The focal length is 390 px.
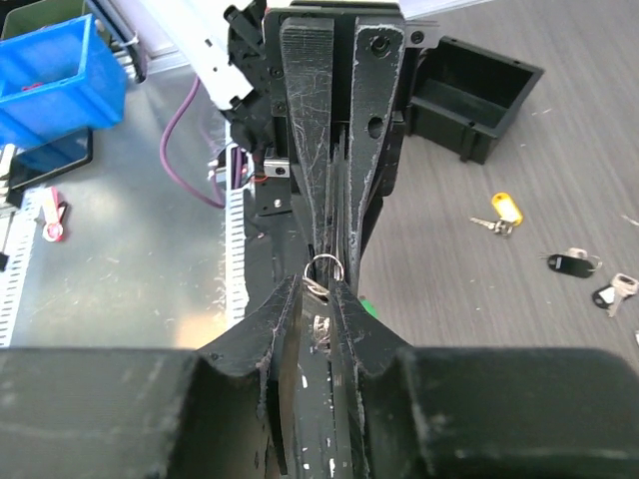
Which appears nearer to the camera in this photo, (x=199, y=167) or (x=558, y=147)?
(x=558, y=147)

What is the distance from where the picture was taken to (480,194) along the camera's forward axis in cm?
51.3

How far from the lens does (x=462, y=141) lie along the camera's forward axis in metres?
0.50

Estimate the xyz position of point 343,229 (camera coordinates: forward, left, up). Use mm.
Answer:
(175, -10, 4)

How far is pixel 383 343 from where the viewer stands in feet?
0.28

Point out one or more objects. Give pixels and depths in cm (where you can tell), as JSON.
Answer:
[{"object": "ring", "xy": [324, 267]}, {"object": "black tray", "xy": [468, 95], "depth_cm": 57.5}, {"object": "silvery key", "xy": [320, 329]}]

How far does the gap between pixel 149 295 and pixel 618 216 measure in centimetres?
61.5

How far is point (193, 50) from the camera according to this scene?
41.5cm

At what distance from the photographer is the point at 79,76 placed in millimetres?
595

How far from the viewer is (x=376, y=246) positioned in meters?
0.51

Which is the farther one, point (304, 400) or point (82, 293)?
point (82, 293)

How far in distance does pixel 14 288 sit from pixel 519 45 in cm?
86.4

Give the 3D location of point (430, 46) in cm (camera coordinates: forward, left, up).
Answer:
(17.6, -5.0, 8.7)

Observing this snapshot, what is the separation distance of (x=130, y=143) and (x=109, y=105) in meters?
0.07

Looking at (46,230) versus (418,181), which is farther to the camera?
(46,230)

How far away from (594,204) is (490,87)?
0.677 feet

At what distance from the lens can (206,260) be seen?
0.55 m

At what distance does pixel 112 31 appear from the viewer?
0.69 metres
